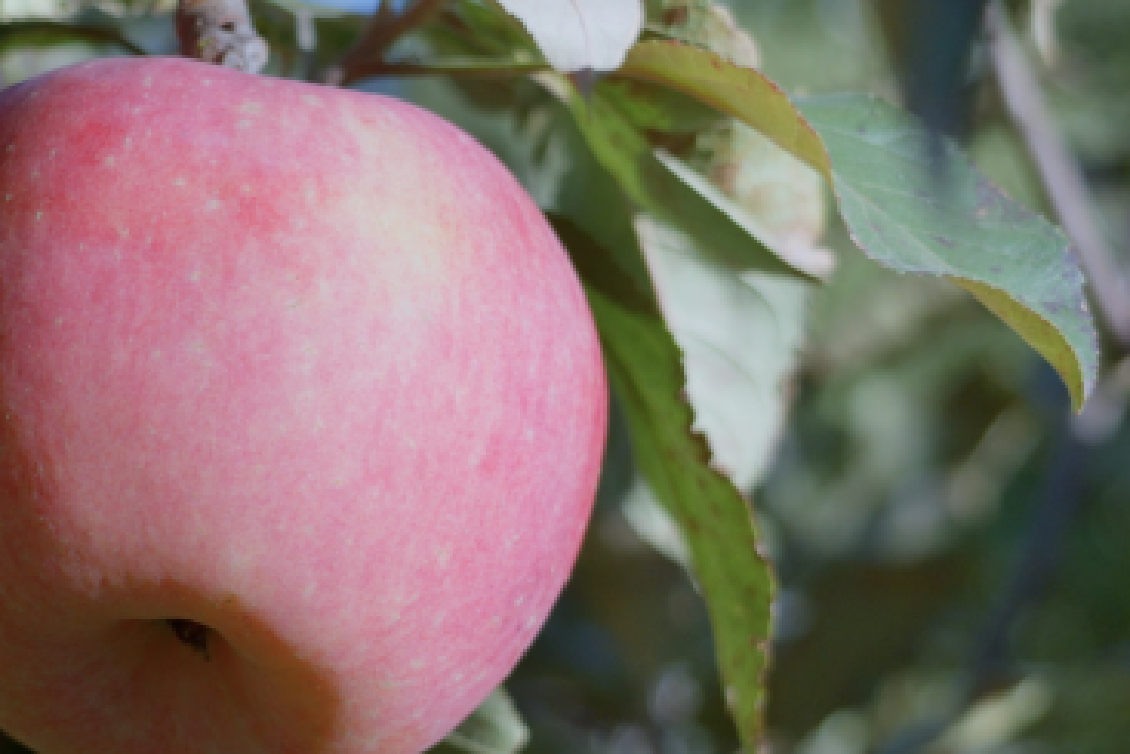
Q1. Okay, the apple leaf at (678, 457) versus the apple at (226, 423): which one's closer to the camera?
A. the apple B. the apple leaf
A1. A

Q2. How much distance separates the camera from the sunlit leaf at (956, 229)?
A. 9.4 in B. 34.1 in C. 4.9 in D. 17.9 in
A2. A

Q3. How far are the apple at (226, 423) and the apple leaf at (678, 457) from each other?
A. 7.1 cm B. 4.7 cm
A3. A

